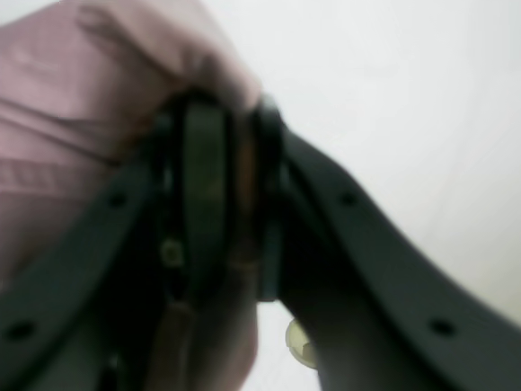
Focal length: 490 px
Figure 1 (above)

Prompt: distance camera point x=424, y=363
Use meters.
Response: 0.057 meters

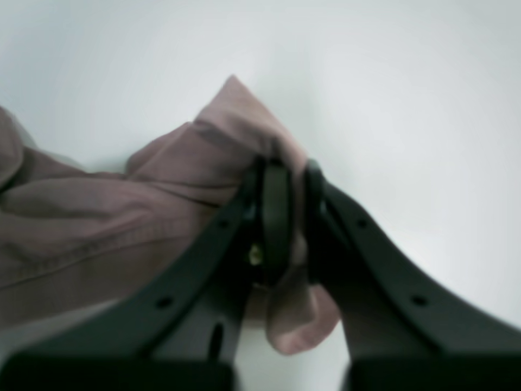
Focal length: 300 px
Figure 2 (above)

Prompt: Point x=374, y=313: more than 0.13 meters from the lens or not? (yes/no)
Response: no

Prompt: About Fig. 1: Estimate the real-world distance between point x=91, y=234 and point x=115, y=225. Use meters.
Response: 0.004 meters

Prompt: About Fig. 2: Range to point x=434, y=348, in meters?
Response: 0.046 meters

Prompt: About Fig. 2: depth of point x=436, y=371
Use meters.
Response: 0.037 meters

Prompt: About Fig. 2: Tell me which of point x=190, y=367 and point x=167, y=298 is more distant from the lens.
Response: point x=167, y=298

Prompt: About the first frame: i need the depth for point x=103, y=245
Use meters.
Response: 0.075 meters

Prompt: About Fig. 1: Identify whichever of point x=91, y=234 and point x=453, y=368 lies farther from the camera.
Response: point x=91, y=234

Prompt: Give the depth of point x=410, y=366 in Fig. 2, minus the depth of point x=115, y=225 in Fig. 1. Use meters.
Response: -0.042 meters

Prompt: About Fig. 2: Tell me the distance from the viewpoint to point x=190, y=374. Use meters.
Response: 0.041 meters

